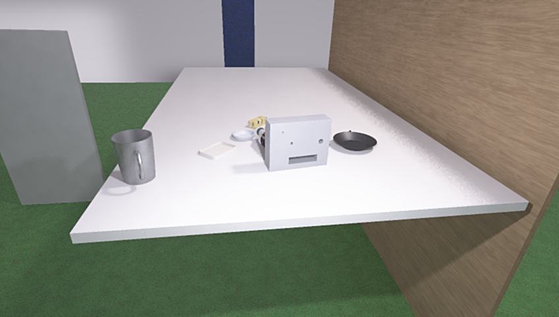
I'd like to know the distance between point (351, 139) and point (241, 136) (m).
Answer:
approx. 0.389 metres
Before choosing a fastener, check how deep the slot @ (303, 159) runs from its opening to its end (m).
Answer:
approx. 0.027 metres
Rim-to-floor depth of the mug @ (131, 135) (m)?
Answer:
approx. 0.116 metres
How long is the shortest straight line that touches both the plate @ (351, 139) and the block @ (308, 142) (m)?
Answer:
approx. 0.090 metres
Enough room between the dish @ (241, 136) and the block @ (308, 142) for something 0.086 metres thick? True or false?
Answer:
true
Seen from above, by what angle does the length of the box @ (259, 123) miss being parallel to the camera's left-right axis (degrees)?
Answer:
approx. 57°
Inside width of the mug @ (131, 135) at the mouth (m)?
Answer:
approx. 0.088 metres
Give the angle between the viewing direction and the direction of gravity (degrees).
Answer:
approx. 64°
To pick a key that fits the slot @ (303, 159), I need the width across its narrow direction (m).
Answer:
approx. 0.022 metres
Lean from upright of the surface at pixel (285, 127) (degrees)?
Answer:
approx. 1°
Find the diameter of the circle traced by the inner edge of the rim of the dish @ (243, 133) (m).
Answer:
approx. 0.071 metres
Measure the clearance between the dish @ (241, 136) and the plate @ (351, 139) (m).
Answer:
approx. 0.271 metres
